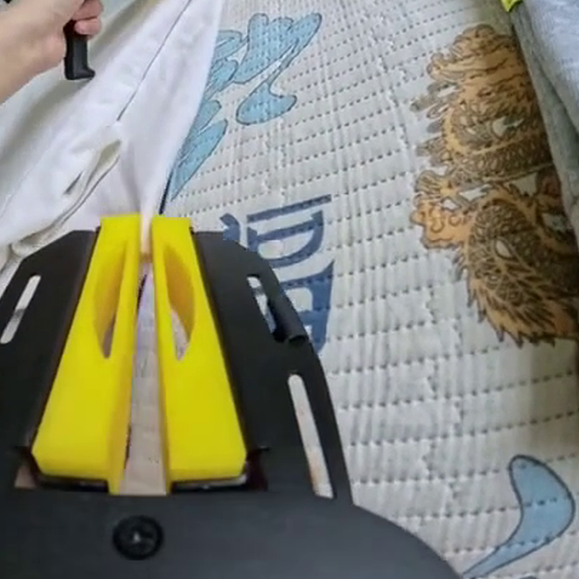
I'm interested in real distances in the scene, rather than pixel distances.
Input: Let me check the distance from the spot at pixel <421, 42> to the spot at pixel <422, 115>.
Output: Around 8.5 cm
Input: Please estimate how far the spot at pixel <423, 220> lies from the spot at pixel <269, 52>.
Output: Around 27.2 cm
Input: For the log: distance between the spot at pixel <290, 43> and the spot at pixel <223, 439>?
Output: Around 43.3 cm
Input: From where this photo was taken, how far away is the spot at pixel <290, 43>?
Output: Around 39.3 cm
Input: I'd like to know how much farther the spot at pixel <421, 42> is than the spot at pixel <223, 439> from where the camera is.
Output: Around 24.8 cm
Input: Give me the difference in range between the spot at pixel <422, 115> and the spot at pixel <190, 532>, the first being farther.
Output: Around 24.3 cm
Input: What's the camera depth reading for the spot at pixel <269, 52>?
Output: Around 40.2 cm
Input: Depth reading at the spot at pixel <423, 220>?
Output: Around 26.5 cm
